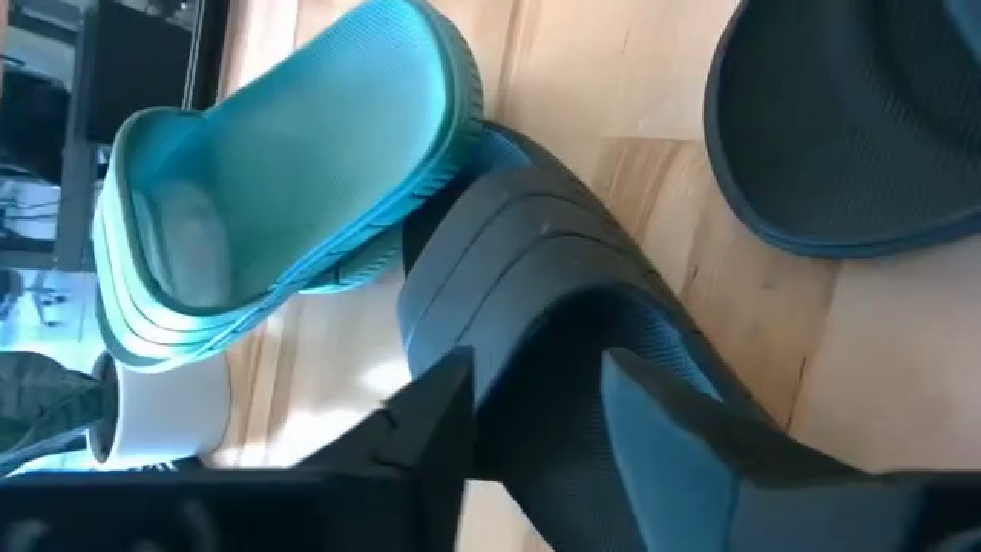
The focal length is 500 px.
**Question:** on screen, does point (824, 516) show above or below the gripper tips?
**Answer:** below

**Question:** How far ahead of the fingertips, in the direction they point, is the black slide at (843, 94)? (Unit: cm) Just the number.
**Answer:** 6.1

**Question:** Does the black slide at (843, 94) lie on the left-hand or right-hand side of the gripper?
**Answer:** right

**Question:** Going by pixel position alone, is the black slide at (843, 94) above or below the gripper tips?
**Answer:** above

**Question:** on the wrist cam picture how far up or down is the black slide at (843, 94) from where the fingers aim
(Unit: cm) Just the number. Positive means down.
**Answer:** -5.8

